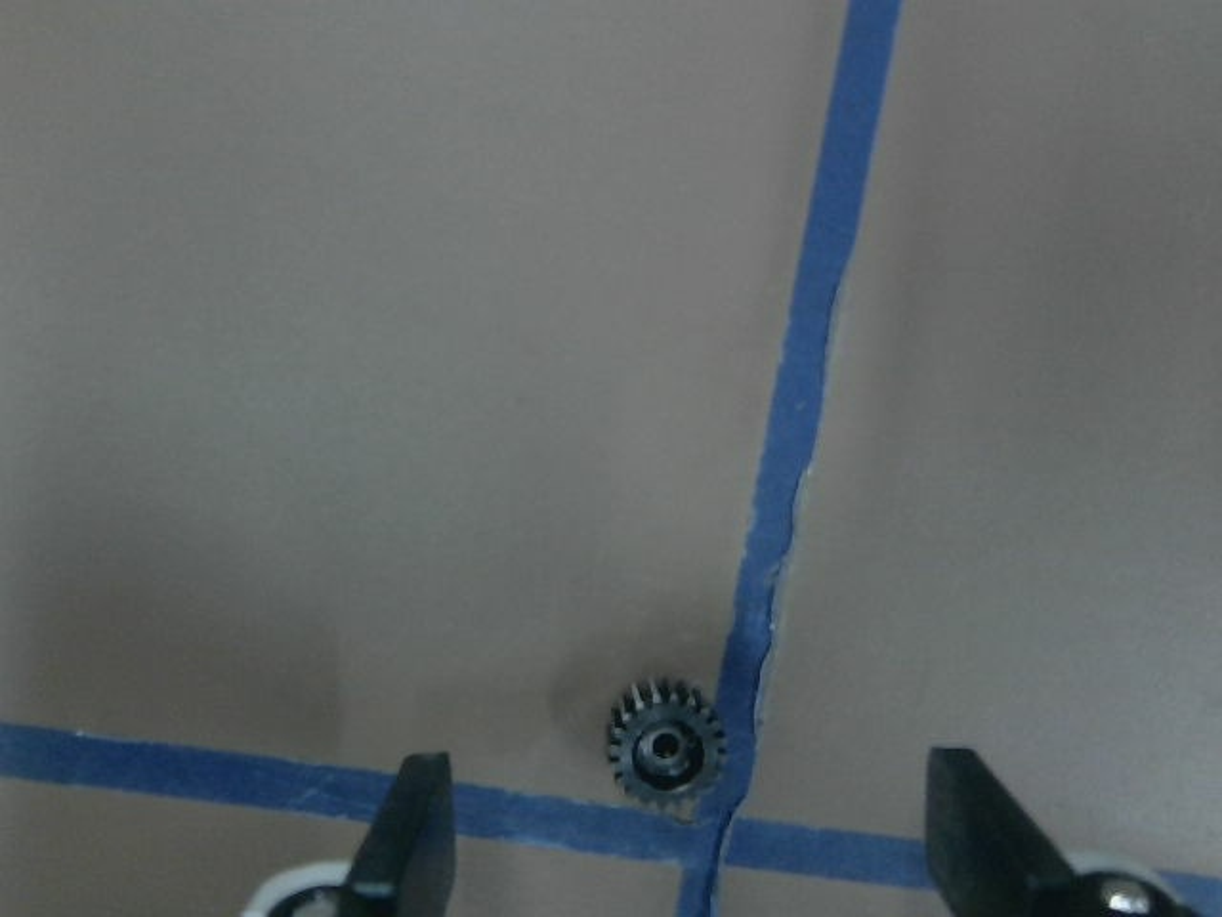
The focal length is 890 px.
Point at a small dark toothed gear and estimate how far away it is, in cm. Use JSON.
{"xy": [663, 734], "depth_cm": 16.8}
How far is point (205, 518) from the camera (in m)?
0.163
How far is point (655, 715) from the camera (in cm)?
16.8
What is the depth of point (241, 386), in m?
0.162
